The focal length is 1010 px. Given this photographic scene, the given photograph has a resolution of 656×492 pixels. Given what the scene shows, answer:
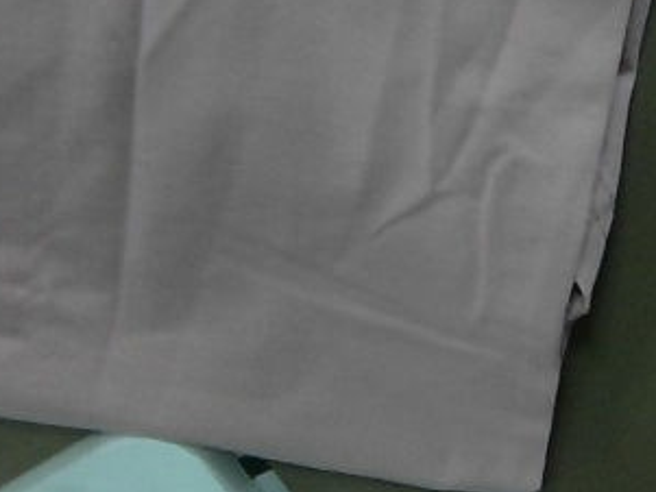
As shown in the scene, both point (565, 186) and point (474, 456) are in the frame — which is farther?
point (474, 456)

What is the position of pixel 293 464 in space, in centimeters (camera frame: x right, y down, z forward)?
(-0.9, 5.6, 26.7)

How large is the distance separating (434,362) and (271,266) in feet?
0.15

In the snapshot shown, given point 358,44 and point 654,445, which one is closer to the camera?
point 358,44

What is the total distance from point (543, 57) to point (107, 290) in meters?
0.12

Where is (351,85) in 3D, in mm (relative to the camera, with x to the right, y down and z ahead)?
(5, -36, 227)

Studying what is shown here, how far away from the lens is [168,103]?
0.23 metres

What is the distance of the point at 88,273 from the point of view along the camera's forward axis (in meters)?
0.25

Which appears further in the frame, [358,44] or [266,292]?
[266,292]

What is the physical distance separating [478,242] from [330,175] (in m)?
0.04

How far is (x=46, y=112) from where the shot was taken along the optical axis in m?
0.24

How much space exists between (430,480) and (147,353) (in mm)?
77

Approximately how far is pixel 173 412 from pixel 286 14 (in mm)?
102

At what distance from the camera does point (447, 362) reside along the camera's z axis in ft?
0.81

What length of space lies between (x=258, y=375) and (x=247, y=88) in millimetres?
71

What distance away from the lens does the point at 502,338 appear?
9.52 inches

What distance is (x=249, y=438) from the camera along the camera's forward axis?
257 millimetres

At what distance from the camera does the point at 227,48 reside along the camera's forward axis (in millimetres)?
228

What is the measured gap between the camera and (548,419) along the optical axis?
249 mm

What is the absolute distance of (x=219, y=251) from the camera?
0.24m

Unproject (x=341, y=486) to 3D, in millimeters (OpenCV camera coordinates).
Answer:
(4, 62, 269)
